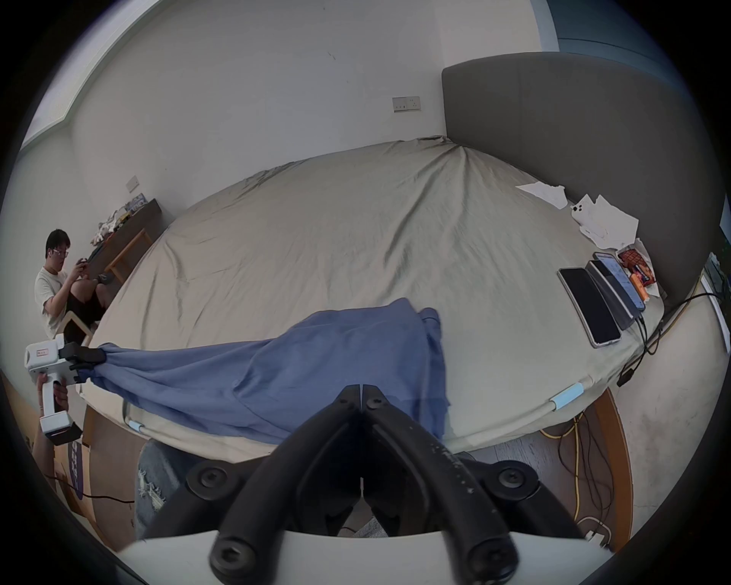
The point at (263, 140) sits 106.1 centimeters from the camera.
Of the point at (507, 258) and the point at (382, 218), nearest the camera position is the point at (507, 258).
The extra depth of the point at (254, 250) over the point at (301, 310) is 15.8 centimeters.
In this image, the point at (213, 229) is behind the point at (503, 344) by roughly 44.2 centimeters.
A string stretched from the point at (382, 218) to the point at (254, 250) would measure 31.6 centimeters.
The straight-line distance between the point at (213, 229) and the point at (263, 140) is 83.2 centimeters.
